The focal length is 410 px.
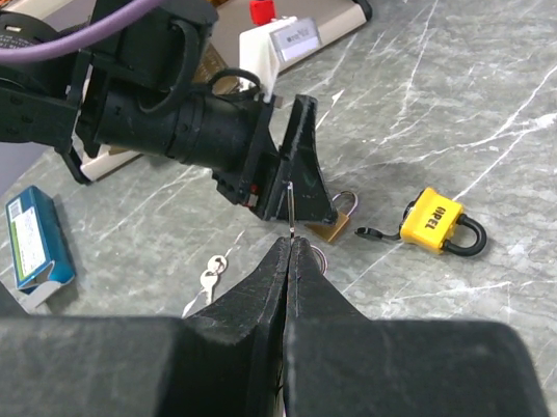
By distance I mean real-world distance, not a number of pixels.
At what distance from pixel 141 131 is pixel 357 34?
15.23 inches

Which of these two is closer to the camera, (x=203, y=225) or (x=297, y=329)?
(x=297, y=329)

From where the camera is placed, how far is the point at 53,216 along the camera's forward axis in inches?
23.82

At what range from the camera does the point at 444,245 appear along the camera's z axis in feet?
1.074

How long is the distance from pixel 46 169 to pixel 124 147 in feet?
1.652

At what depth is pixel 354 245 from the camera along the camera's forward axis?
1.241 feet

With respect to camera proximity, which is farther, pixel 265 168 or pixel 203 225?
pixel 203 225

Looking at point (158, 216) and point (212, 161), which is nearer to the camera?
point (212, 161)

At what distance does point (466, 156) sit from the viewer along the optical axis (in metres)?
0.378

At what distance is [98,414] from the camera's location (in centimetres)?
3.1

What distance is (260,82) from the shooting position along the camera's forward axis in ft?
1.033

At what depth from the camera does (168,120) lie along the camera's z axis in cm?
28.9

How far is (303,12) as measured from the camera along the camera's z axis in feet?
1.941

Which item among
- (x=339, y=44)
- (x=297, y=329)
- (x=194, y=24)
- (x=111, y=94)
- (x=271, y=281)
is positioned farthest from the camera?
(x=339, y=44)

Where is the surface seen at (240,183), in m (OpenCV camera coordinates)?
(-0.029, -0.020, 0.319)

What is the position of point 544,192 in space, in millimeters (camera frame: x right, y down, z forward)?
(223, -13, 326)

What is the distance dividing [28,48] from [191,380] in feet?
0.814

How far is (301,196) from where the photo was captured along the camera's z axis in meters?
0.345

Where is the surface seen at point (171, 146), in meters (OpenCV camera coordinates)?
(-0.077, -0.045, 0.301)

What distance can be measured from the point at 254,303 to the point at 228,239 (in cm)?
36.6

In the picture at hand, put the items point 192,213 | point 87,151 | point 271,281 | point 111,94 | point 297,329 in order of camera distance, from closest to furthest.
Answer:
1. point 297,329
2. point 271,281
3. point 111,94
4. point 87,151
5. point 192,213

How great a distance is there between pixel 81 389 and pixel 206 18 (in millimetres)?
253

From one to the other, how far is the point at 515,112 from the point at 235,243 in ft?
1.029
